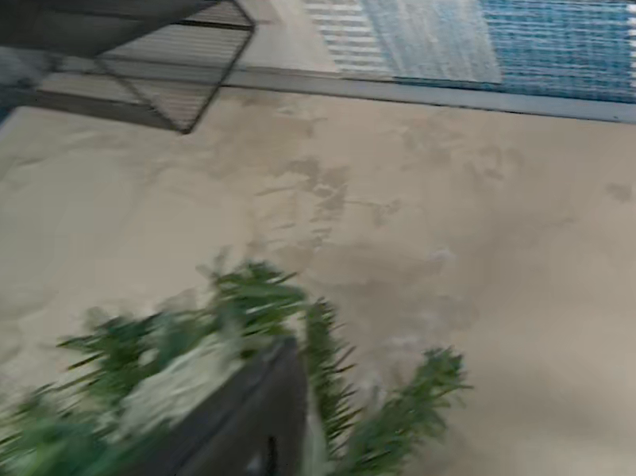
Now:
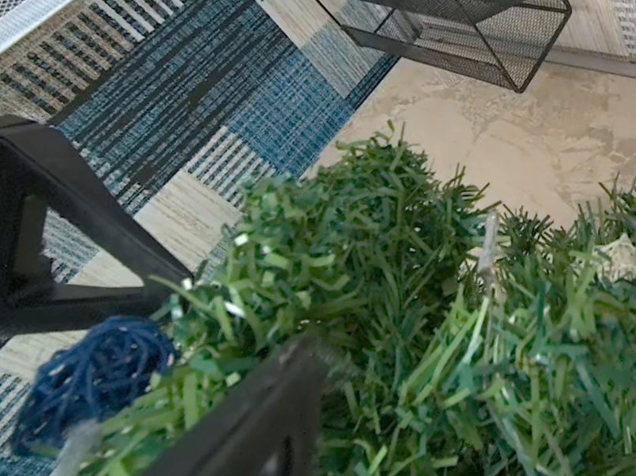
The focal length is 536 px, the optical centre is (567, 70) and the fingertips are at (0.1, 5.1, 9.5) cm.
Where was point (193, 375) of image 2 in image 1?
out of view
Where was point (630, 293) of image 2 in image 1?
[132, 455]
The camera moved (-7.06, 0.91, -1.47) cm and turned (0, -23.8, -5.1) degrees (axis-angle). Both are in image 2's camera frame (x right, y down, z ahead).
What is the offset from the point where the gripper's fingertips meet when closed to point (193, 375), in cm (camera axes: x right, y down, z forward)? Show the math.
In image 1: out of view, so can't triangulate
Estimated depth ≈ 12.9 cm
Right of the camera ≈ -9.0 cm
Down from the camera ≈ 6.9 cm
Offset = (right, down, depth) - fingertips = (-9.0, 6.9, 12.9) - (0.1, 5.1, 9.5) = (-9.1, 1.8, 3.4) cm
Would the fingertips close on that exact spot? no
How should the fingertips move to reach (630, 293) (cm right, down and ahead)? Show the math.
In image 1: (132, 455)
Lens distortion: small
With the camera's turn undone = (132, 455) rotated by (0, 23.8, 5.1) degrees = (397, 353)
Parallax in x = 397 - 630 = -233 px
Pixels from centre = 397 - 567 = -170 px
Depth = (focal length * move right - pixels from centre * move ahead) / parallax = (536 * (-7.06) - (-170) * (-1.47)) / (-233) = (-3784.16 - 249.9) / (-233) = -4034.06 / (-233) = 17.3 cm
Right of the camera ≈ 2.0 cm
Down from the camera ≈ 6.7 cm
Offset = (right, down, depth) - fingertips = (2.0, 6.7, 17.3) - (0.1, 5.1, 9.5) = (1.9, 1.6, 7.8) cm
Would the fingertips close on that exact spot? no
